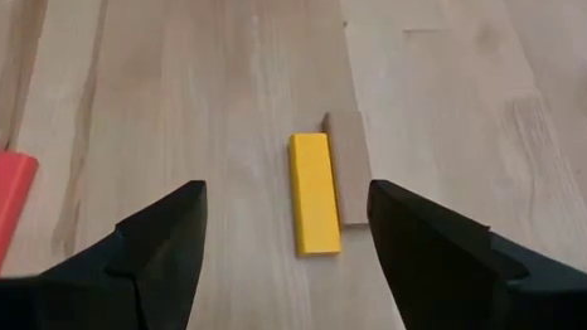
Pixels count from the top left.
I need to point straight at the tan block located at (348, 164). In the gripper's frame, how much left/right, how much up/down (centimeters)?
It's 4.9 cm right and 5.7 cm down.
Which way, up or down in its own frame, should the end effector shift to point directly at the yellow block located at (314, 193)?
Shift down.
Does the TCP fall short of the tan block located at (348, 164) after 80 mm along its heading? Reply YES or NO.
YES
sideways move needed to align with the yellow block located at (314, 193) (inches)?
Should be 1.0 in right.
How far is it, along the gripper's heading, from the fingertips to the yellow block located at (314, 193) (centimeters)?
About 12.2 cm.
